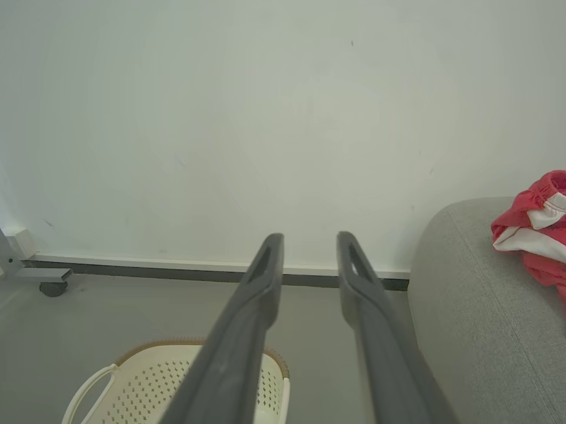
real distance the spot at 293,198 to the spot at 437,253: 35.1 centimetres.
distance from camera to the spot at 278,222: 73.0 centimetres.
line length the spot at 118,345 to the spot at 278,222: 47.3 centimetres.
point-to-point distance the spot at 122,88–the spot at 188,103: 14.7 centimetres.
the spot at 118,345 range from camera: 69.8 centimetres.
